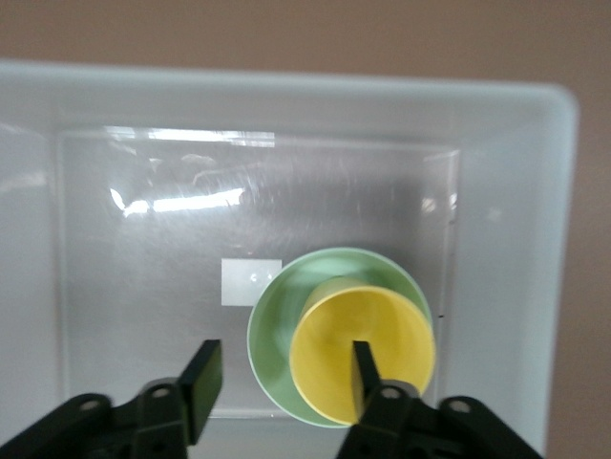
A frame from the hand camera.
Query: How far away from the viewer does pixel (301, 441) sit? Roughly is fine.
Result: 0.29 m.
Query: How far away from the viewer does the mint-green bowl @ (277, 320) sit? Roughly is fine.
Result: 0.26 m.
Query: How far away from the viewer does the yellow cup @ (401, 335) sit? Roughly is fine.
Result: 0.23 m.
Query: How far away from the viewer does pixel (593, 248) sit? Roughly is fine.
Result: 0.29 m.
Query: How far away from the viewer does pixel (70, 369) sit? Roughly is fine.
Result: 0.28 m.
Query: How far away from the viewer does pixel (588, 427) sit? Roughly is fine.
Result: 0.30 m.
Query: Work out how far the mint-green bowl @ (277, 320) is from the yellow cup @ (401, 335). Roughly is fine.
Result: 0.09 m.
Query: Which is nearest the camera out of pixel (387, 328) and pixel (409, 151)?
Result: Pixel (387, 328).
